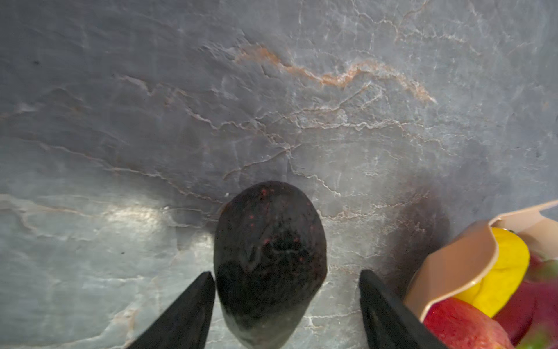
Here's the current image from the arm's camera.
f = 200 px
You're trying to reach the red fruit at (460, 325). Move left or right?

From what I can see, right.

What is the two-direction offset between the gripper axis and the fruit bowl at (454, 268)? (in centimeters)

Go 12.9 centimeters right and 3.6 centimeters down.

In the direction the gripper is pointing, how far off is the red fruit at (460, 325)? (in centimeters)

1.1 centimeters forward.

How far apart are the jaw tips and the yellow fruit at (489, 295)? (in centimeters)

Close to 18.8 centimeters.

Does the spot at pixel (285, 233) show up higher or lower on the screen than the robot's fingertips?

The spot at pixel (285, 233) is higher in the image.

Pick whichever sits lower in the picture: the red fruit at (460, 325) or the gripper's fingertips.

The red fruit at (460, 325) is lower in the picture.

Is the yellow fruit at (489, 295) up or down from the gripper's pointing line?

You'd move down.

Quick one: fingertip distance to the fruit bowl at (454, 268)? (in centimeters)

Around 13.9 centimeters, I'd say.

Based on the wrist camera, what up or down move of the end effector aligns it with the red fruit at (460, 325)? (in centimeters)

5.6 centimeters down in the wrist view.

